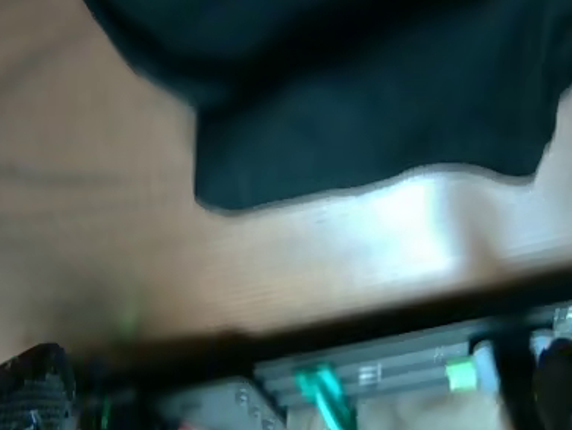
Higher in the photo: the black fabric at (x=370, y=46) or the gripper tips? the black fabric at (x=370, y=46)
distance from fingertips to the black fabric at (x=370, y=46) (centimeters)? 12.6
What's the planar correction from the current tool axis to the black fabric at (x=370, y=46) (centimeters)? 2.5 right / 4.0 up
